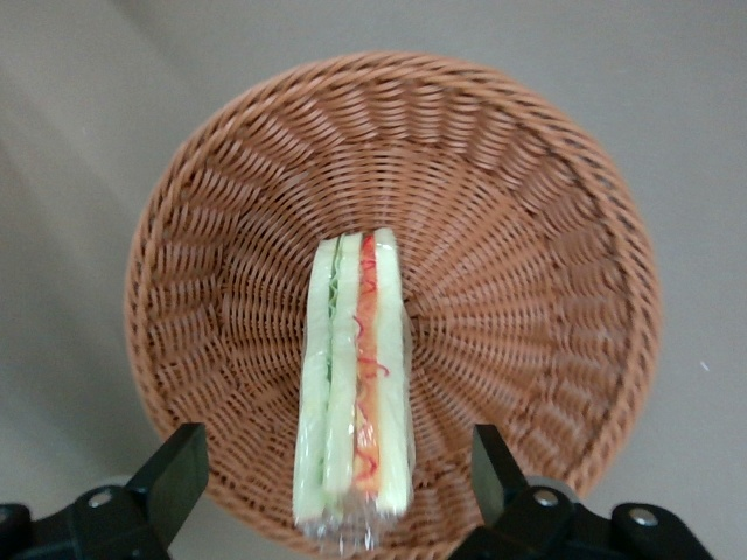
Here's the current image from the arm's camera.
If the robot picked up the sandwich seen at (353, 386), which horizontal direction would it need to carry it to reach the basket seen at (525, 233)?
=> Right.
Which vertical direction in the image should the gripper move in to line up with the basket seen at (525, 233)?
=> Up.
